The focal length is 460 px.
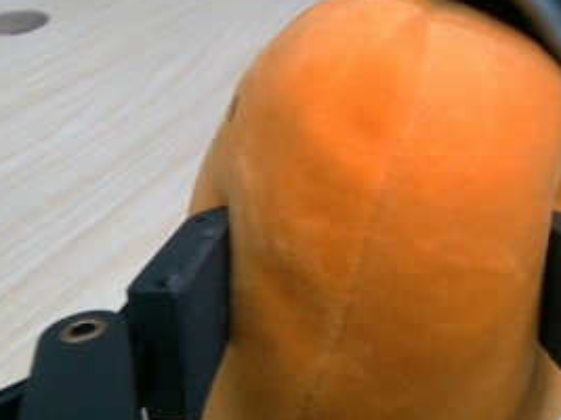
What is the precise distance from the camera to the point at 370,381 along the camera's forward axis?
0.243 ft

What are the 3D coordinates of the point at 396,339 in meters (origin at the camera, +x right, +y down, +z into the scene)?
(0.019, 0.021, 0.072)

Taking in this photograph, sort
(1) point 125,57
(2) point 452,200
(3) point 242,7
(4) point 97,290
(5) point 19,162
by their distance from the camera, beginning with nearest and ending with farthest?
(2) point 452,200, (4) point 97,290, (5) point 19,162, (1) point 125,57, (3) point 242,7

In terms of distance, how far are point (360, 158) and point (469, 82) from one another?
0.023 meters

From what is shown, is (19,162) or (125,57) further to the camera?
(125,57)

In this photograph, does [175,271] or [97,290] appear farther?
[97,290]

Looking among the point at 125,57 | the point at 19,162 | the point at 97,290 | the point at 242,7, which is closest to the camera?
the point at 97,290

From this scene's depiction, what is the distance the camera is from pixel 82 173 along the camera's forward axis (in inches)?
10.22

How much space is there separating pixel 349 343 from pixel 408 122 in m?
0.037

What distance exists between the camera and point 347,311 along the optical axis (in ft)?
0.240

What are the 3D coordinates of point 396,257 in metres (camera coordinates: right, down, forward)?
(0.018, 0.007, 0.071)

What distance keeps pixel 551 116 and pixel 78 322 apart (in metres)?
0.083

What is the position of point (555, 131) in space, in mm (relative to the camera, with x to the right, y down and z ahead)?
(49, -14, 75)

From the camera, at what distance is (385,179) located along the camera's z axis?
7.1 centimetres

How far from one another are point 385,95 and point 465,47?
1.7 cm

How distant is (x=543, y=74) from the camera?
7.7 cm

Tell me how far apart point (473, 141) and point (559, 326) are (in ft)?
0.125

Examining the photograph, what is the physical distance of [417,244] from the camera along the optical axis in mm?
70

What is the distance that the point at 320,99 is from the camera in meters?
0.076

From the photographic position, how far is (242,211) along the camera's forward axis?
0.085 metres

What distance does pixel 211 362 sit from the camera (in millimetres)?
81

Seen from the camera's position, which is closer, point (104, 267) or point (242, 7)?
point (104, 267)
